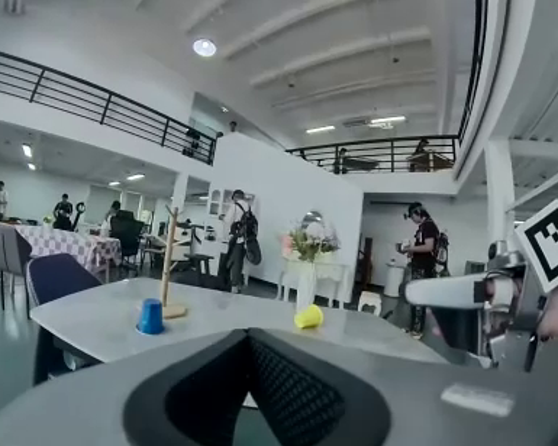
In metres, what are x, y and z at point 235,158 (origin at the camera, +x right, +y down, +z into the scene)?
(-1.058, -1.628, 5.274)

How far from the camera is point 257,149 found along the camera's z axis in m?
4.967

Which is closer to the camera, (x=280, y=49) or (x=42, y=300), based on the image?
(x=42, y=300)

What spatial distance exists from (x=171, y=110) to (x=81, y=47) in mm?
2601

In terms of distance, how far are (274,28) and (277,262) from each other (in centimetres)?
578.4

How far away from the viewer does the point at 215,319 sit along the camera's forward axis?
2.105ft

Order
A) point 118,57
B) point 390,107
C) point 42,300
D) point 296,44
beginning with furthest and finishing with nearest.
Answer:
point 390,107 → point 296,44 → point 118,57 → point 42,300

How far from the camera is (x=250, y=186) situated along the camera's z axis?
4.905m

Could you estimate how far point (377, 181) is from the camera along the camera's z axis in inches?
189.12

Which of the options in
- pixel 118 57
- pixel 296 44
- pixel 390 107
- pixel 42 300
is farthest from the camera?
pixel 390 107

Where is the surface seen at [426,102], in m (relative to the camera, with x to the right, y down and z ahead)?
(5.024, -3.946, 6.235)

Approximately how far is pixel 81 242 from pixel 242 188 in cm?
375.1

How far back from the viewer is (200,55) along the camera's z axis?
5.156 metres

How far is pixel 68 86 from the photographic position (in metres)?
2.601

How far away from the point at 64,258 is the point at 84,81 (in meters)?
4.744

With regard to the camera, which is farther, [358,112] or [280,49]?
[358,112]

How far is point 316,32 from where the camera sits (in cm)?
472.9

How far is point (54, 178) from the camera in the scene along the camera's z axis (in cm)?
441.2

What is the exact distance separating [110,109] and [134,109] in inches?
22.46

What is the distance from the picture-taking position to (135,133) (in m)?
4.107

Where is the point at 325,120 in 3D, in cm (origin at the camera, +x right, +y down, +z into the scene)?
(191.7, -403.5, 831.3)

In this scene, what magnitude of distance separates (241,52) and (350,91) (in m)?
3.681
